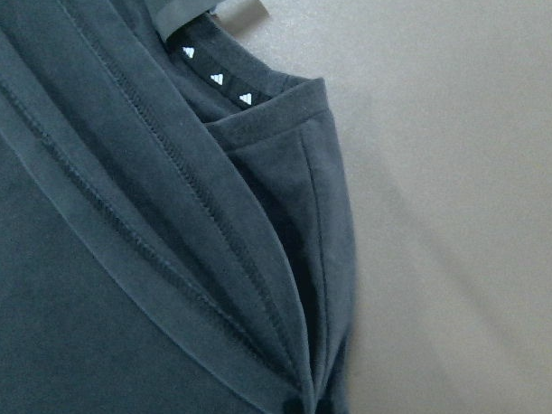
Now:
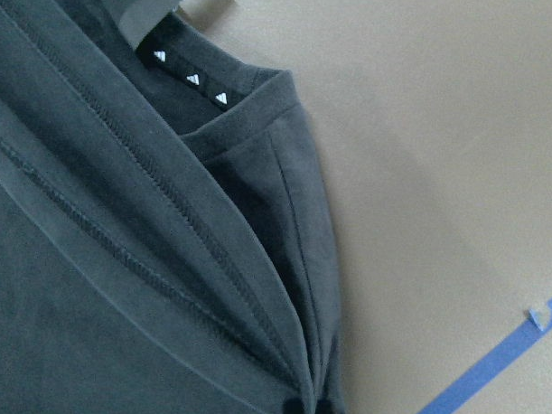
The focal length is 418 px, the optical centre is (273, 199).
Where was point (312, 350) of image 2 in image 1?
moved
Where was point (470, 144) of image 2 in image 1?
out of view
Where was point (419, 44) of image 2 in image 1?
out of view
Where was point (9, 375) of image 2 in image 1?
out of view
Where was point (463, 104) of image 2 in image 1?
out of view
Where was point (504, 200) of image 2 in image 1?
out of view
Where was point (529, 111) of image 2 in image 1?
out of view
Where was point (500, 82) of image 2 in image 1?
out of view
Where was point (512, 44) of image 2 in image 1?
out of view
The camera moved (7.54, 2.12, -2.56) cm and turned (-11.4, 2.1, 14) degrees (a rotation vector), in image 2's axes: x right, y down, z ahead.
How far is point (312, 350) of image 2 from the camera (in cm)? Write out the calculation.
Match in image 1: it moved, so can't triangulate
Estimated depth ≈ 17.1 cm
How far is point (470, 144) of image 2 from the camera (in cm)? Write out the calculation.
Match in image 1: out of view, so can't triangulate
Estimated depth ≈ 19.2 cm
